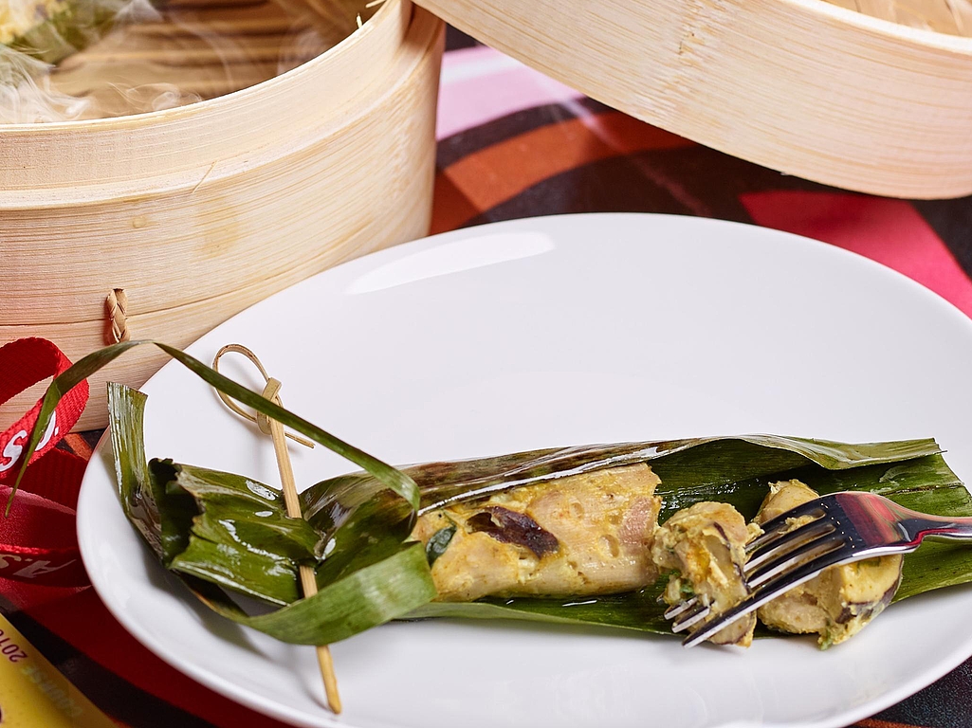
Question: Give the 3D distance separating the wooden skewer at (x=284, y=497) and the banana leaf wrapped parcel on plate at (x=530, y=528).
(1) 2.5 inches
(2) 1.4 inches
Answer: 1

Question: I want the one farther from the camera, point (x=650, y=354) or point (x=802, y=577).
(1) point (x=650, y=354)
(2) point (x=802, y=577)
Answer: 1

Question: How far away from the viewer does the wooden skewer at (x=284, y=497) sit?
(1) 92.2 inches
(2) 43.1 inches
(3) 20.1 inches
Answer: 3

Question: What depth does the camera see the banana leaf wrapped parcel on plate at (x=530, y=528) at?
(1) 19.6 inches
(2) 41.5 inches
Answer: 1

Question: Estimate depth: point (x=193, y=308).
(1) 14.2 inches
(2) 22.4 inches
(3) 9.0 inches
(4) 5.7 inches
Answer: 2

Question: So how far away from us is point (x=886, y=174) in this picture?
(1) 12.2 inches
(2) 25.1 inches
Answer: 2

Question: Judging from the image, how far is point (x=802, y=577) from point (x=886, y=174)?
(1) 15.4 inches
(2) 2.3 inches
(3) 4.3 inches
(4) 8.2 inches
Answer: 4

